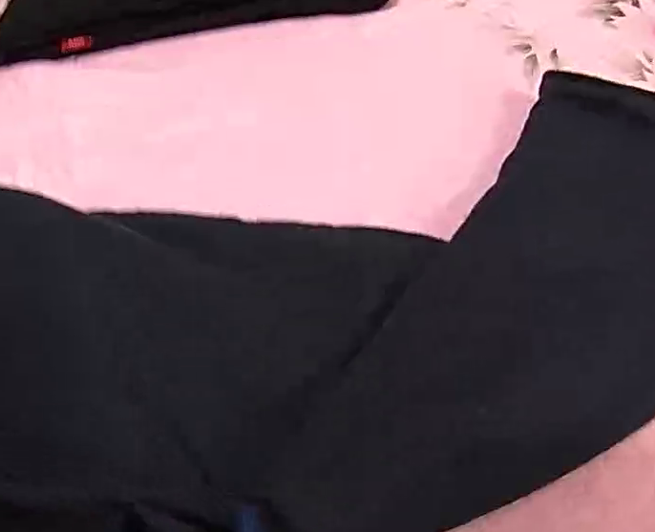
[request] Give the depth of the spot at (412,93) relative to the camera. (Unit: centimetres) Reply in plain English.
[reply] About 26.0 centimetres.
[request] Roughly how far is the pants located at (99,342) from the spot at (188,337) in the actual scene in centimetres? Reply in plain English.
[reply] That's roughly 2.7 centimetres.
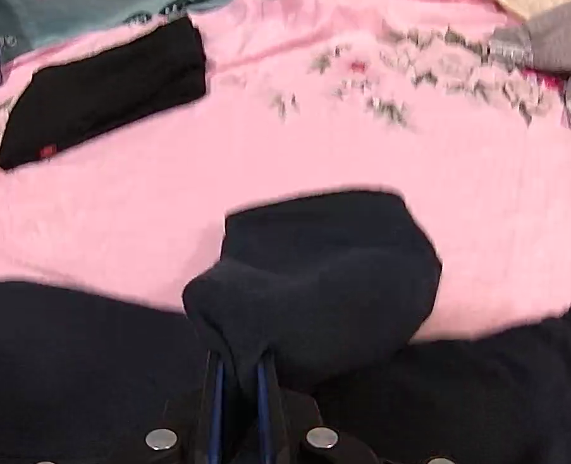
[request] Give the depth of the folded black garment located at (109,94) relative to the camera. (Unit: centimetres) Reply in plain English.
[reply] About 38.5 centimetres.
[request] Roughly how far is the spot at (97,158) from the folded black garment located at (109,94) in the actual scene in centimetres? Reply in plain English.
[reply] That's roughly 8.1 centimetres.
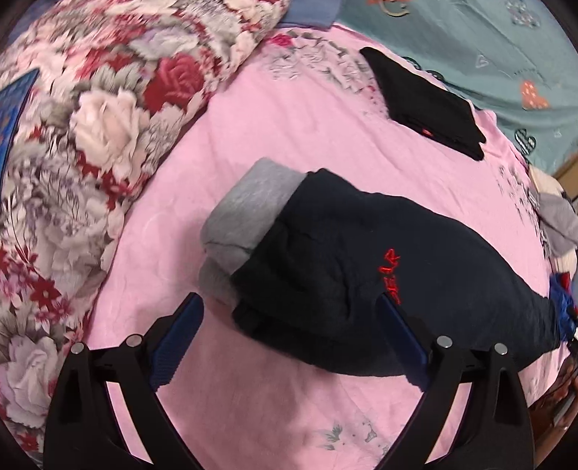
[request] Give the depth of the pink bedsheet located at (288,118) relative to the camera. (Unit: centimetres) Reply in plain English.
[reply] About 24.2 centimetres.
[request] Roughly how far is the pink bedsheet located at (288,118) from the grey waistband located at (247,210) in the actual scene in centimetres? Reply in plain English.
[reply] That's roughly 16.4 centimetres.
